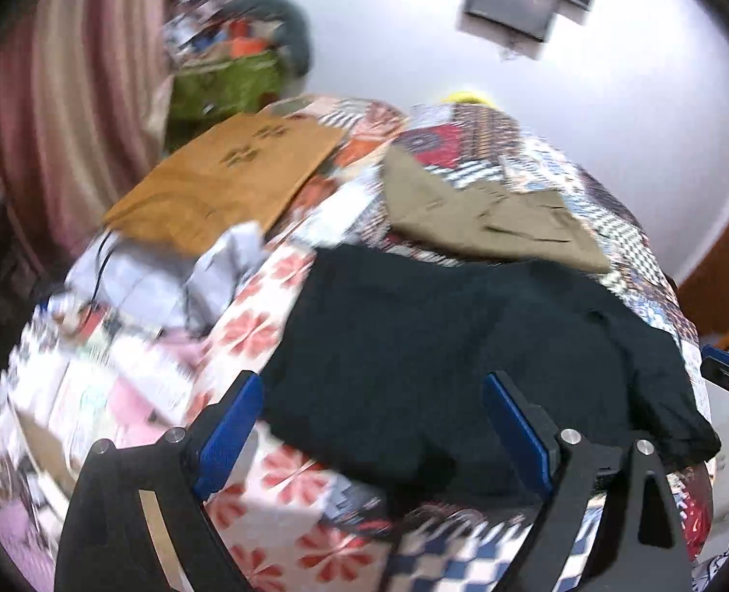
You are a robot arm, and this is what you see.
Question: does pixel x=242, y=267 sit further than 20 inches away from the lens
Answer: no

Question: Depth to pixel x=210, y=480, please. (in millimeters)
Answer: approximately 62 millimeters

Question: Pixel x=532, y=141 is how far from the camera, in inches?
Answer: approximately 24.1 inches

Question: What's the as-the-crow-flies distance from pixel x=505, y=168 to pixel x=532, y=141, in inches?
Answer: approximately 10.0 inches

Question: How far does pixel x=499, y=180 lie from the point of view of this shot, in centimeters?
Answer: approximately 47.4 centimeters

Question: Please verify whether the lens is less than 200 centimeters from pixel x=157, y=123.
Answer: yes

